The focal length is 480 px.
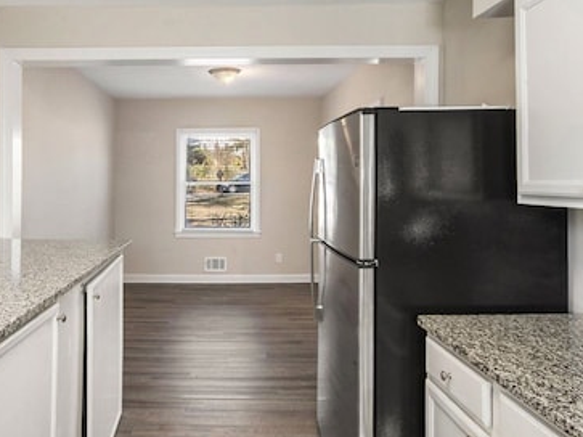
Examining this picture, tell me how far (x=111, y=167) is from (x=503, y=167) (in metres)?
5.07

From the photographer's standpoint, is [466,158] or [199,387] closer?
[466,158]

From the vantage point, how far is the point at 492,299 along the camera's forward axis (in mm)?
1876

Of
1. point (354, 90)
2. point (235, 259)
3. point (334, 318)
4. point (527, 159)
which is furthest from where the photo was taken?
point (235, 259)

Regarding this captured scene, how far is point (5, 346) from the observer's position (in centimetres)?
112

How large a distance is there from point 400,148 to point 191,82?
12.4 ft

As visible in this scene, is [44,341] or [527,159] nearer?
[44,341]

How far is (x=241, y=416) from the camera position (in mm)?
2779

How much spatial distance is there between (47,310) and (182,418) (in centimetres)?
154

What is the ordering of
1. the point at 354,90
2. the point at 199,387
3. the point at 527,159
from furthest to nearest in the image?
1. the point at 354,90
2. the point at 199,387
3. the point at 527,159

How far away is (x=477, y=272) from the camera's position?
1866 millimetres

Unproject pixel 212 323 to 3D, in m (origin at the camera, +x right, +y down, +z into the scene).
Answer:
(-0.76, 0.97, 4.49)

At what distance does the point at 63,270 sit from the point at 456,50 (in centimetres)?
224

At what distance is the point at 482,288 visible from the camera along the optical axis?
1872 millimetres

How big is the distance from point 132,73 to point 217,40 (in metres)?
2.25

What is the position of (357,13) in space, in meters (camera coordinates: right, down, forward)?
(0.36, -1.17, 2.71)

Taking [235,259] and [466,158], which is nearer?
[466,158]

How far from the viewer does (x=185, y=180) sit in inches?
245

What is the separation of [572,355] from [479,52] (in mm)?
1525

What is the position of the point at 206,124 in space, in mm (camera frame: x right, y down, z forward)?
(-1141, -1253, 6153)

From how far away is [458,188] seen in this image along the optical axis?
1.84m

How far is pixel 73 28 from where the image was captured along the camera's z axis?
251 cm

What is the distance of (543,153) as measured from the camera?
1.65 metres
